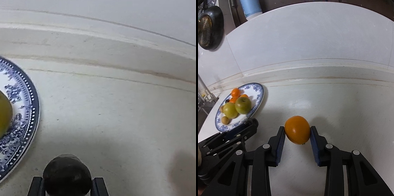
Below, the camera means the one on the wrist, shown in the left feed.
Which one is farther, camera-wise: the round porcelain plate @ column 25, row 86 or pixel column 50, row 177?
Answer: the round porcelain plate @ column 25, row 86
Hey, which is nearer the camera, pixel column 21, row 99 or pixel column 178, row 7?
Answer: pixel column 21, row 99
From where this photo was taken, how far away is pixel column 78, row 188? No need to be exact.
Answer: 11 cm
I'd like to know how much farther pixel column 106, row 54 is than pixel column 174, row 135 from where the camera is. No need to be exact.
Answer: 7 cm
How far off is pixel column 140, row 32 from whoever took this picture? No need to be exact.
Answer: 31 cm
